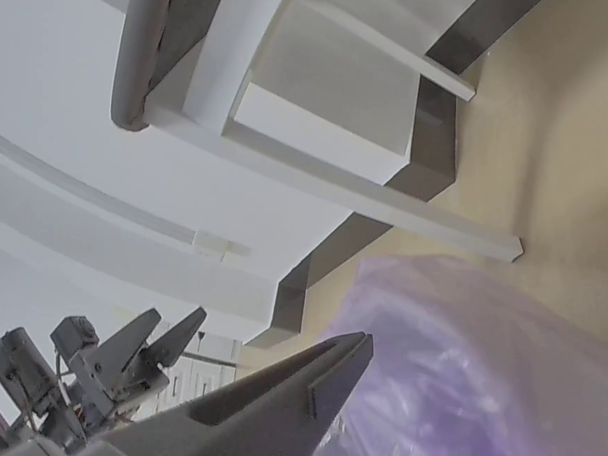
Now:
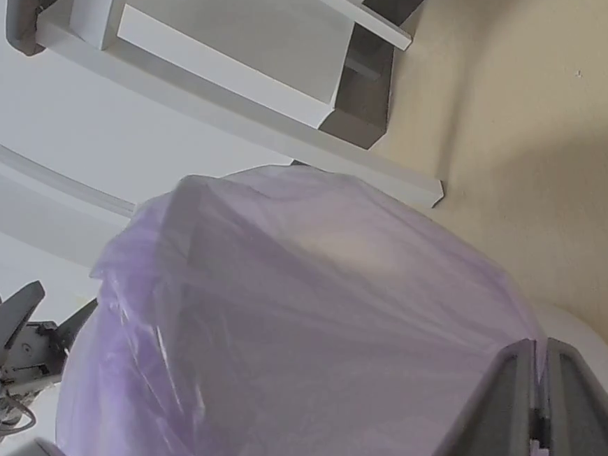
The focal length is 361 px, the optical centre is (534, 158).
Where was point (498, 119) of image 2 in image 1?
[574, 187]
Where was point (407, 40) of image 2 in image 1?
[470, 91]
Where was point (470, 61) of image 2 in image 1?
[541, 125]
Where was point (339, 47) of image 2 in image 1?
[409, 100]
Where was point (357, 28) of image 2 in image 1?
[423, 80]
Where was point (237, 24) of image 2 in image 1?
[316, 80]
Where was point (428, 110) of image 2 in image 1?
[500, 167]
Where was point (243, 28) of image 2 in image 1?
[322, 83]
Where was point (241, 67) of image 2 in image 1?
[323, 123]
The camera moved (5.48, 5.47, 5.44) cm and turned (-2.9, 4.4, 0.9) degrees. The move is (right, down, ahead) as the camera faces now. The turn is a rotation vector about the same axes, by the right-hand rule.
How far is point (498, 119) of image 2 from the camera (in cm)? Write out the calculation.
Same point in image 1: (574, 187)
Lens distortion: small
Without the rotation = (574, 187) rotated by (2.9, -4.4, -0.9) degrees = (546, 168)
Disparity in y = 168 - 119 = 49 px
Pixels from centre = 168 - 158 = 10 px
Depth = (focal length · move down - pixels from centre · move ahead) / disparity = (361 · 5.47 - 10 · 5.44) / 49 = (1974.67 - 54.4) / 49 = 1920.27 / 49 = 39.2 cm
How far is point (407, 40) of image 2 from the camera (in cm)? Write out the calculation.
Same point in image 1: (470, 91)
Lens distortion: too large to triangulate
Estimated depth ≈ 62.8 cm
